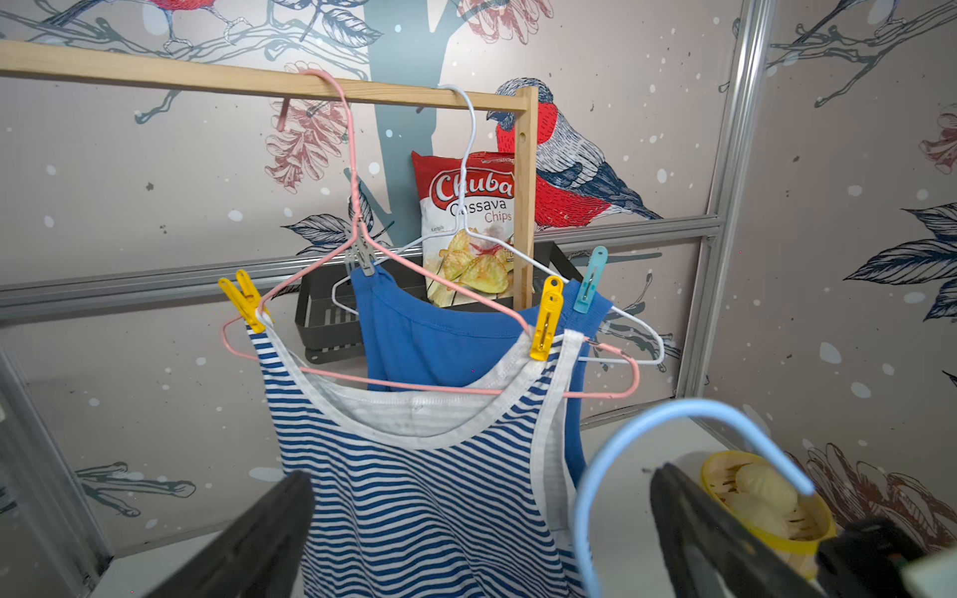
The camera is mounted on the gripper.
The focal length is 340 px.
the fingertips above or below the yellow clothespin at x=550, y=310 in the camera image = below
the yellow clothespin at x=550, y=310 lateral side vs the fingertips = right
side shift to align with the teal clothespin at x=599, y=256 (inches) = right: 4.1
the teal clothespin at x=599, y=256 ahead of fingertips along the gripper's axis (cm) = 20.4
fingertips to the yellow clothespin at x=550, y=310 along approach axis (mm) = 128
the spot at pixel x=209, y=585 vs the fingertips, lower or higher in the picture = lower
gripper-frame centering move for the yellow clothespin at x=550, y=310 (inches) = right: 1.9 and down: 0.8
